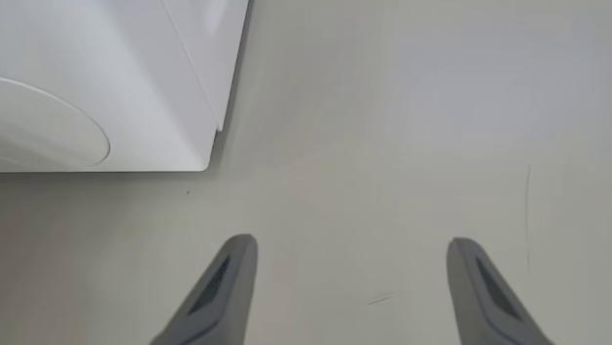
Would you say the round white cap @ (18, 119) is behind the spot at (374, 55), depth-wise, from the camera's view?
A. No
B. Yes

A

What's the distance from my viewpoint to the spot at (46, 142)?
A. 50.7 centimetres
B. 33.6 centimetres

B

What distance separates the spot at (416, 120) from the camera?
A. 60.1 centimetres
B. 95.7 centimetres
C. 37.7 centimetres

C

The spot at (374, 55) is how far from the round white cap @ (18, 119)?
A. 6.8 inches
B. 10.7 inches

B

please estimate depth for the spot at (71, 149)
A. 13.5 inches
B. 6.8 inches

A

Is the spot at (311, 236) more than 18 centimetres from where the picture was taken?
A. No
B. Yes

B

